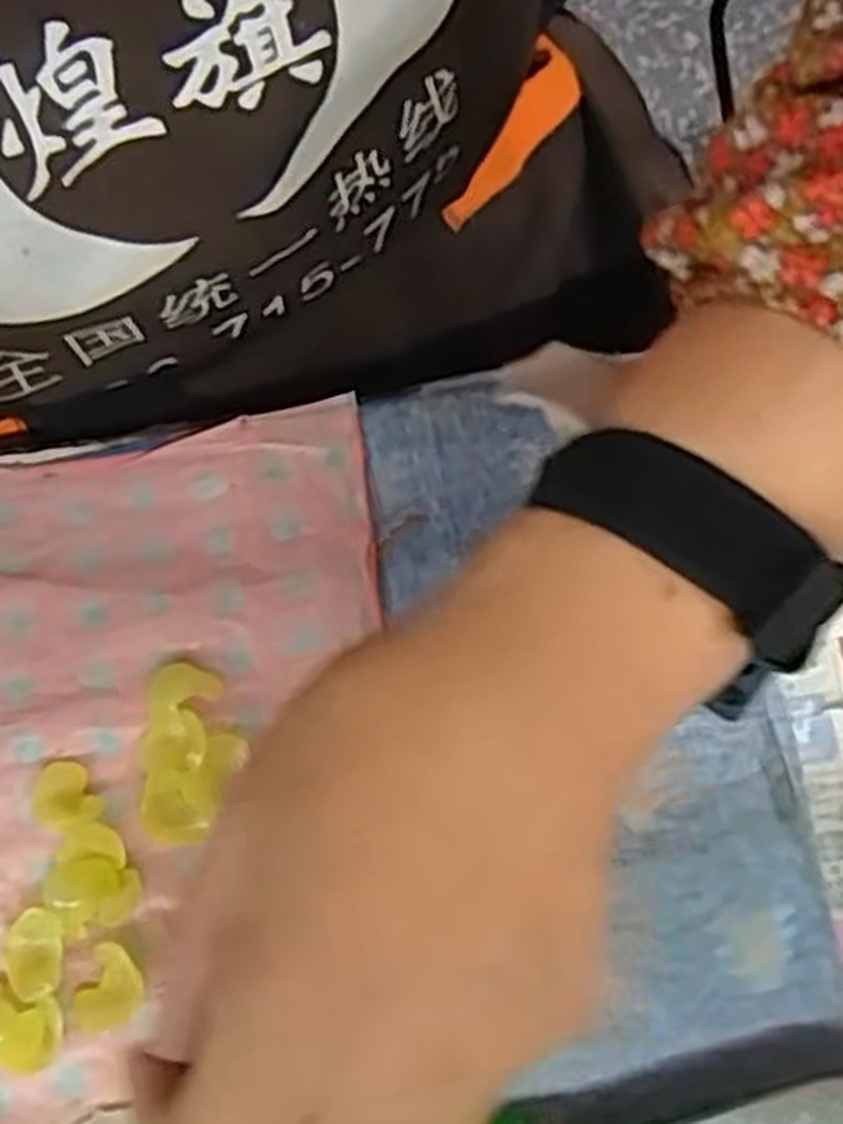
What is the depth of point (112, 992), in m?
0.305
